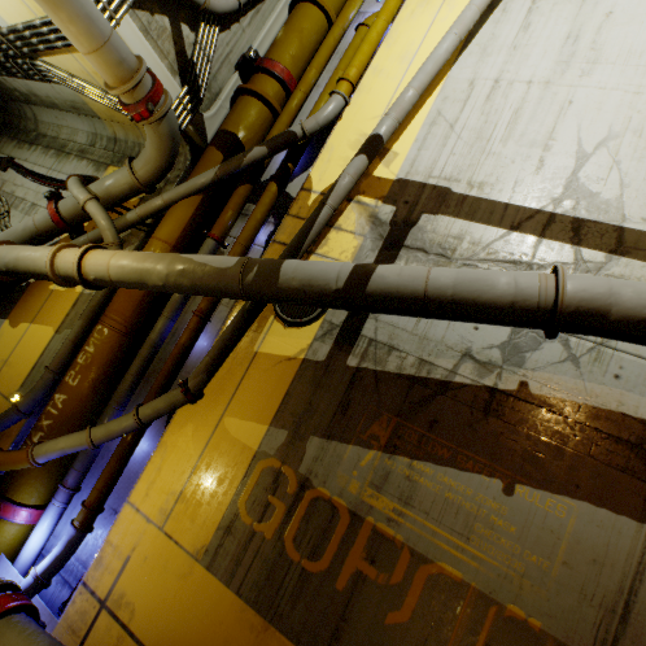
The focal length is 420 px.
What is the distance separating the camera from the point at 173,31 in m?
6.01

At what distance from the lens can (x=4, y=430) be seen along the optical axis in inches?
243

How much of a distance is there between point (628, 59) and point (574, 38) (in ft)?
2.56

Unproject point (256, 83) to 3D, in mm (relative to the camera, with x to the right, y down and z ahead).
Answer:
(-1168, -4146, 7017)

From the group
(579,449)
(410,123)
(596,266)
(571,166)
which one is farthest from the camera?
(410,123)

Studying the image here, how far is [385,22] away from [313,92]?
1658 mm

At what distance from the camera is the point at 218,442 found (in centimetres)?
524

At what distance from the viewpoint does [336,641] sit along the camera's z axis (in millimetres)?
4174

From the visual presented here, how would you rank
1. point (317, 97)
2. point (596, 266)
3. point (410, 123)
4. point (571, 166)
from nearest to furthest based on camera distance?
1. point (596, 266)
2. point (571, 166)
3. point (410, 123)
4. point (317, 97)

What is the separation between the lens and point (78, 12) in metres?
4.39

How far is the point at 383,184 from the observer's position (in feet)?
19.2

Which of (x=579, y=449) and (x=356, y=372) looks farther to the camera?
(x=356, y=372)

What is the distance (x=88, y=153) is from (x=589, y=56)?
8763 mm

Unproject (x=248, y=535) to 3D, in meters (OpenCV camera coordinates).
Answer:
(-0.86, 2.41, 4.75)

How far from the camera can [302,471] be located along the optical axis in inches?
190

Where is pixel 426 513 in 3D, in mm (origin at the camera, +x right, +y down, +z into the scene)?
(1034, 1922, 4327)

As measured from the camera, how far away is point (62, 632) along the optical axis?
4.97 meters

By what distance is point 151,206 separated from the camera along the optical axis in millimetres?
6556

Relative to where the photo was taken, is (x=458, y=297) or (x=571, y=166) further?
(x=571, y=166)

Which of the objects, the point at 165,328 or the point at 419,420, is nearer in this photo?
the point at 419,420

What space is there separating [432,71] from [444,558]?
5910 millimetres

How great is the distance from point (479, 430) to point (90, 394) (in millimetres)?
5300

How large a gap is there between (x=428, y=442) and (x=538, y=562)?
1361 mm
